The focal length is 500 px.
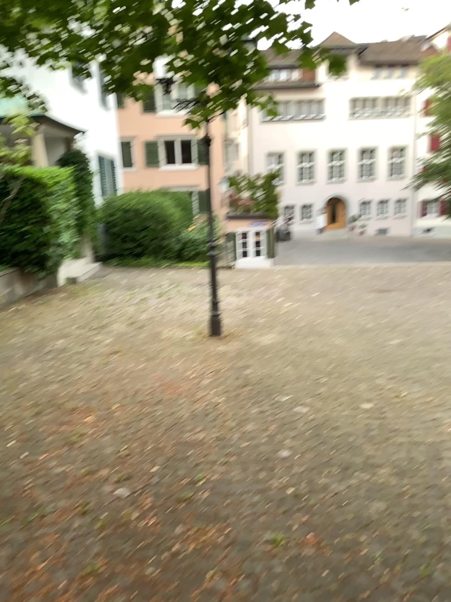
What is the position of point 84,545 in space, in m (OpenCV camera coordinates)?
(-0.68, 1.18, 2.39)

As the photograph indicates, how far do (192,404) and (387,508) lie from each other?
196 cm

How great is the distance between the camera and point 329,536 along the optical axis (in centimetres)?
241

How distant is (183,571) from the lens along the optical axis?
7.19ft

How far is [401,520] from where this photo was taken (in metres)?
2.52

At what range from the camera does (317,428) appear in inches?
145

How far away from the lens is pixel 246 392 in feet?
14.7

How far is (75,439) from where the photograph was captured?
3.57 metres

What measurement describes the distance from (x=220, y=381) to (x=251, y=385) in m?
0.32

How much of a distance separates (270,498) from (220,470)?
1.41 feet

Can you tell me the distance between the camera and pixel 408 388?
14.6 ft

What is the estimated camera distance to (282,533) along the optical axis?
8.02 ft

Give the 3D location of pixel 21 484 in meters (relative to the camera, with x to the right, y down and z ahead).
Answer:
(-1.22, 1.10, 2.98)

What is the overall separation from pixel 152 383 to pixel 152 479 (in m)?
1.83

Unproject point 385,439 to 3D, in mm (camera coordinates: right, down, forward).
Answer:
(1097, 970, 3457)

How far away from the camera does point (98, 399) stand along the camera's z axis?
172 inches

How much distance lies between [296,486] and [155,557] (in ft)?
3.07
